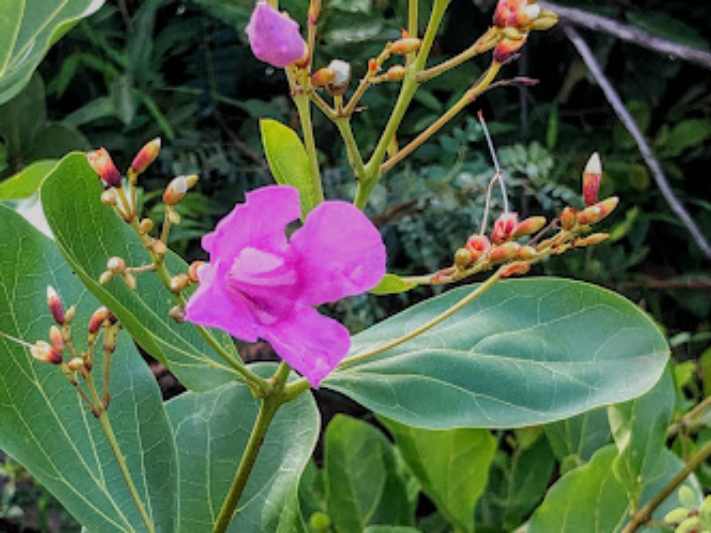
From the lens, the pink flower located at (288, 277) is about 510 millimeters away.
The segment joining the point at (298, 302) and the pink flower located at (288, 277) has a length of 8 millimeters.
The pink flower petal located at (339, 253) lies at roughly 512 millimeters from the camera.
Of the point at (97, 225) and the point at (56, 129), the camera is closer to the point at (97, 225).
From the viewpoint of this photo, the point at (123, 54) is 1118 millimeters away.
